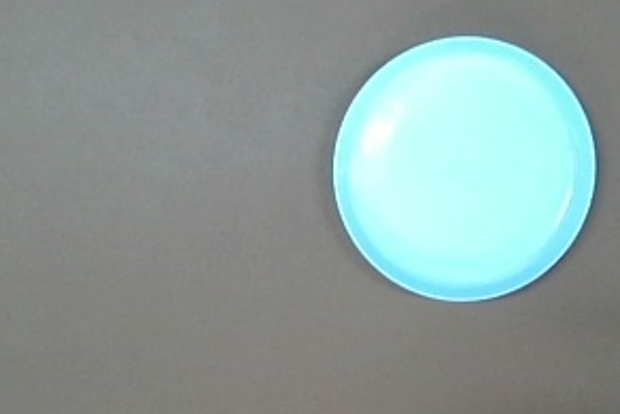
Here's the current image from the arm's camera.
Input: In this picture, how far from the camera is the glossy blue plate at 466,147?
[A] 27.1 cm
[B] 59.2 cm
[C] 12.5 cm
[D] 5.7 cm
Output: [B] 59.2 cm
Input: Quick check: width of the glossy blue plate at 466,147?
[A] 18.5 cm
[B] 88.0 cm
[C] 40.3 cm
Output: [A] 18.5 cm
